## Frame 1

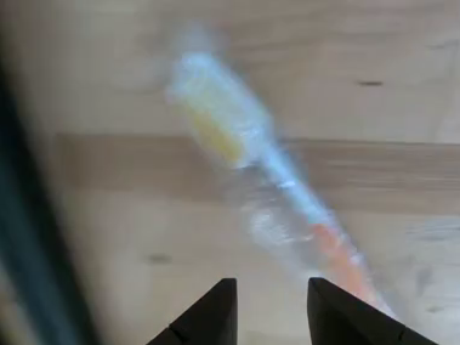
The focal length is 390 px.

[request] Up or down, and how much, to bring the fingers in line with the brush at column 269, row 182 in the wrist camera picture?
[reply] 2 centimetres up
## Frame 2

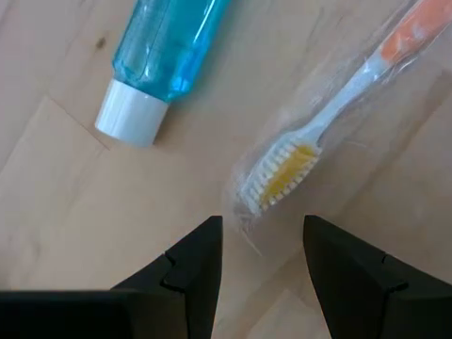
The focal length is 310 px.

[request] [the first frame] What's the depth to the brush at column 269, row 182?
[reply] approx. 13 centimetres
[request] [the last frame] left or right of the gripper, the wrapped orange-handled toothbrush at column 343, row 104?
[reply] right
